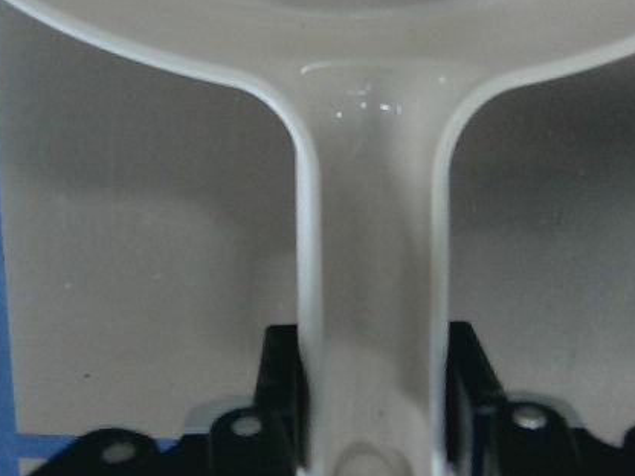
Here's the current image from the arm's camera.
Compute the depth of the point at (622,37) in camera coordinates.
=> 14.8cm or so.
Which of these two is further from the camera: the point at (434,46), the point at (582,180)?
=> The more distant is the point at (582,180).
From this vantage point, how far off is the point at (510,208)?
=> Maybe 22.1cm.
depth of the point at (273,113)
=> It's about 20.8cm away.
